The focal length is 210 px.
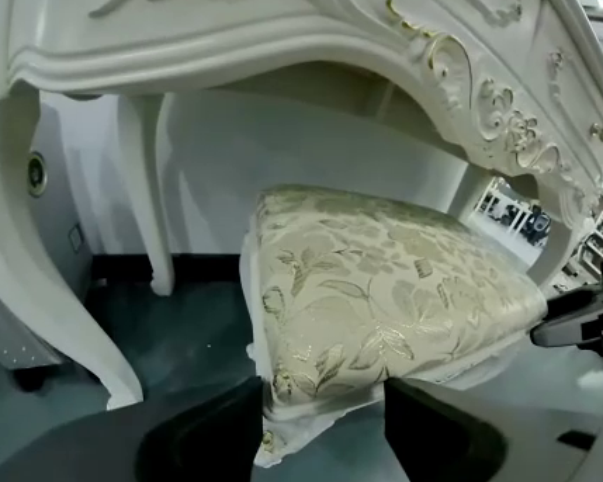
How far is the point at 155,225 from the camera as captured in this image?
0.45 meters

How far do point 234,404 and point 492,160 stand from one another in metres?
0.27

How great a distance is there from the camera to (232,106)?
0.44 meters

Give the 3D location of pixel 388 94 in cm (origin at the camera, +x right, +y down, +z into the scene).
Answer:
(15.2, -27.8, 34.4)

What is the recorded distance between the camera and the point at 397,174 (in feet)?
1.98

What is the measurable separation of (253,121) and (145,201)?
29.2 cm

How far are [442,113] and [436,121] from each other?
0.02 meters

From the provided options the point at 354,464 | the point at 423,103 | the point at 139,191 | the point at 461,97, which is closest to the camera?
the point at 461,97

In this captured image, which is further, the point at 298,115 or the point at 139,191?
the point at 298,115

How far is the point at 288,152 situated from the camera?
522 mm

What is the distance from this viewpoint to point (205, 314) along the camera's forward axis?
550 mm

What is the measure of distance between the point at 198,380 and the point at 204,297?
25.5cm

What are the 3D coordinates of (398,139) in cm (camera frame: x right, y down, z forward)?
(26.3, -29.4, 54.4)

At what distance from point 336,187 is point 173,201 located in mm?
439

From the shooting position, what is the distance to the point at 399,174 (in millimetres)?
606

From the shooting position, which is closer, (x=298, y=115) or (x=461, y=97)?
(x=461, y=97)

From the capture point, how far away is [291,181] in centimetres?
56.6

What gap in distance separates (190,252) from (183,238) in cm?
5.0

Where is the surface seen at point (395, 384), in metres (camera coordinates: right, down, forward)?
(0.038, 0.059, 0.069)

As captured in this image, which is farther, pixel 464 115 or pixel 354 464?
pixel 354 464

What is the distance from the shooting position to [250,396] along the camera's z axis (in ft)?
0.22

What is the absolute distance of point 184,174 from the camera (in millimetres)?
500

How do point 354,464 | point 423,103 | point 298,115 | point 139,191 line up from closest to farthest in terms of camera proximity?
point 423,103, point 354,464, point 139,191, point 298,115
